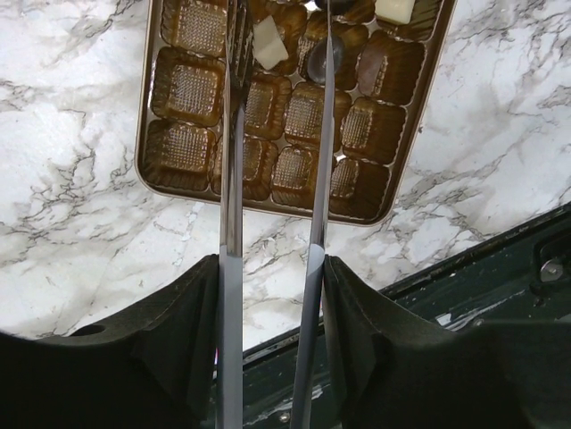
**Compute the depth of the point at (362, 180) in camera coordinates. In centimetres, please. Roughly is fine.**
around 27 centimetres

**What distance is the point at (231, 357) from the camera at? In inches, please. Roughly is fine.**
around 5 inches

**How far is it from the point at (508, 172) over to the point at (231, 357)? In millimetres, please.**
around 335 millimetres

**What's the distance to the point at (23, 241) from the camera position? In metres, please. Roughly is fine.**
around 0.27 metres

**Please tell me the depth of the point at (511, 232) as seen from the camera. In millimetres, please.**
around 367 millimetres

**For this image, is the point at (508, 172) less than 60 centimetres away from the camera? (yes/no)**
yes

